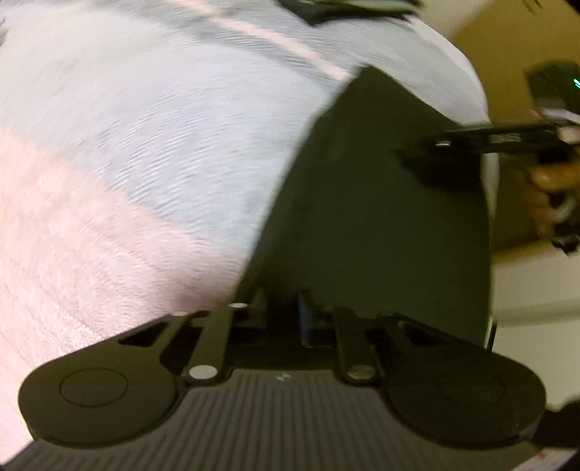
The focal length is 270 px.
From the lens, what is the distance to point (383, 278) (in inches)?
7.94

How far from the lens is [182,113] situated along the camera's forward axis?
207mm

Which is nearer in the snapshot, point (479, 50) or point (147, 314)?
point (147, 314)

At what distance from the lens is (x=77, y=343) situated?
0.147 m

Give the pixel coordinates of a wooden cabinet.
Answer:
[514, 48]

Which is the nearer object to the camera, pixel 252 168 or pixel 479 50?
pixel 252 168

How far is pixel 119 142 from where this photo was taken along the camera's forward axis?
0.606ft

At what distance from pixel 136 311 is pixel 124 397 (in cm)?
14.0

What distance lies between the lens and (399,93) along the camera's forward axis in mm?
250

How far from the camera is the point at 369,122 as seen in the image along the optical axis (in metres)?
0.232

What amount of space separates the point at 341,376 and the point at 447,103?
18.09 inches

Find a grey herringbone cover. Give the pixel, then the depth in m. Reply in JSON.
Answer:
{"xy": [162, 127], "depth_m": 0.199}

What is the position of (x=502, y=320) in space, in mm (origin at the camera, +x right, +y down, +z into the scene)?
(1029, 388, 965)

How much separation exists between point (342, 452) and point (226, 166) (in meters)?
0.207

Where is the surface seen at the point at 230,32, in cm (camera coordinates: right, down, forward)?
(-7.2, -24.9, 24.5)

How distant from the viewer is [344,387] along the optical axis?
0.060 m

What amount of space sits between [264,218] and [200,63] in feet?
0.592

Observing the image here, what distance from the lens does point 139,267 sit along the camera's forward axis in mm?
176
